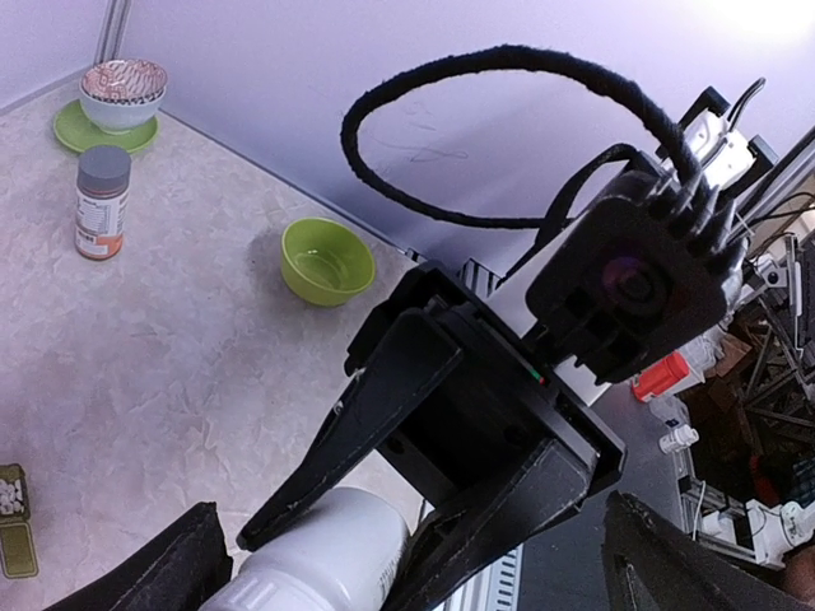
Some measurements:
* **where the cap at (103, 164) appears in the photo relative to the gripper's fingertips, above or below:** above
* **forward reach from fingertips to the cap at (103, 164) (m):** 0.279
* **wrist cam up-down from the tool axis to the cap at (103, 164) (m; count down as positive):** -0.058
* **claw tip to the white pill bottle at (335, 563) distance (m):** 0.020
